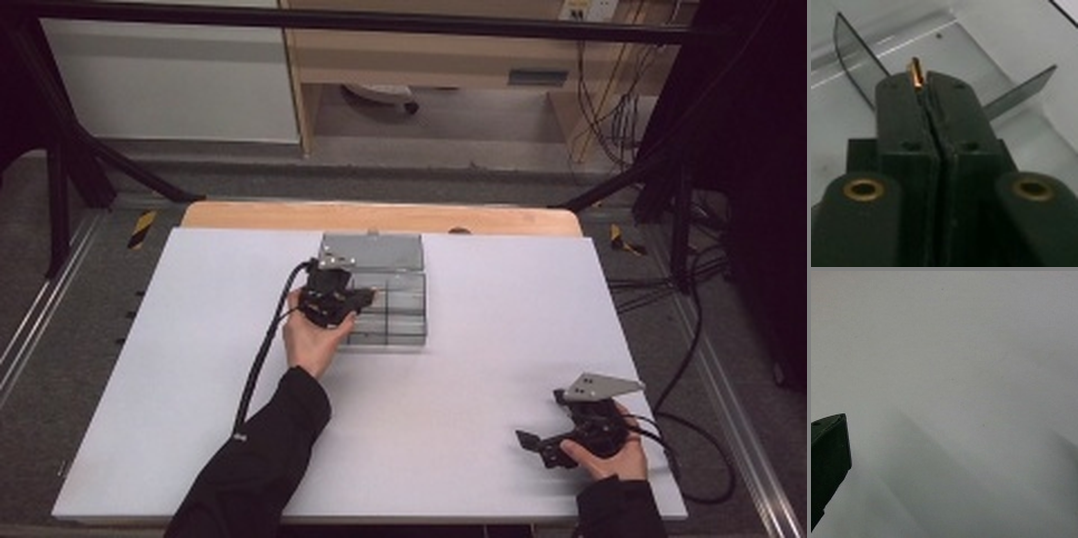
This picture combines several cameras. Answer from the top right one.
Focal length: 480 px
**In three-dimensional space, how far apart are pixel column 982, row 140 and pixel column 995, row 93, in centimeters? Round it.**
12

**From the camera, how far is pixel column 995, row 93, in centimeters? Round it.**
20

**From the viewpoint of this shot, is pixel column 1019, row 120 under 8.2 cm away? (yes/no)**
No.

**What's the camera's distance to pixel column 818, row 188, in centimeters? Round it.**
16

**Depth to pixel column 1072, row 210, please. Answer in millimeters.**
70

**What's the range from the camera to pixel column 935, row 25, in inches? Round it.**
8

